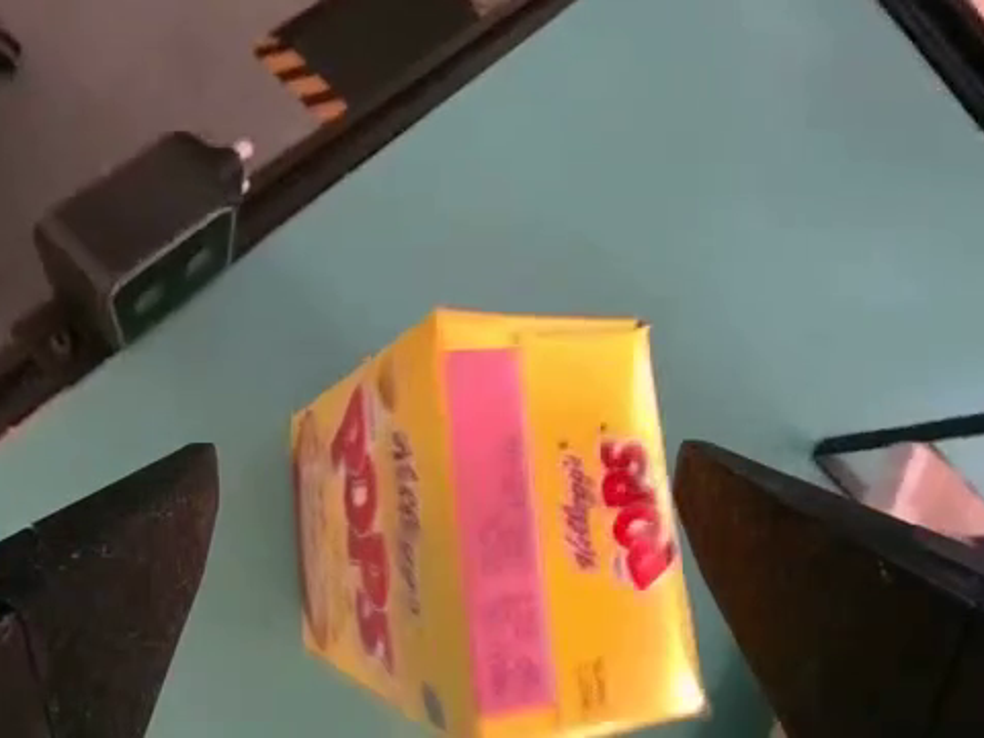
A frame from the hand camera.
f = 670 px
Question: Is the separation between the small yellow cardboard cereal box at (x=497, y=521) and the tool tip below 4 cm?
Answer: yep

